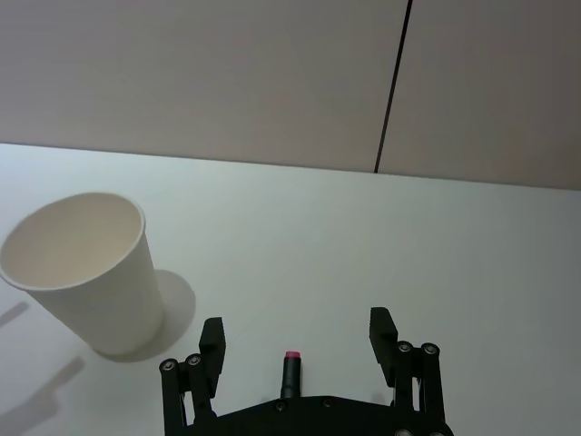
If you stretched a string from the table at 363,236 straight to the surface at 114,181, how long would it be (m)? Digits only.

0.33

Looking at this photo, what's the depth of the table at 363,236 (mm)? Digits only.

400

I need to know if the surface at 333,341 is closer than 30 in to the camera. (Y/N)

Y

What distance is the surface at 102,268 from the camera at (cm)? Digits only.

29

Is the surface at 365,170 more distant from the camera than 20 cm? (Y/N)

Y

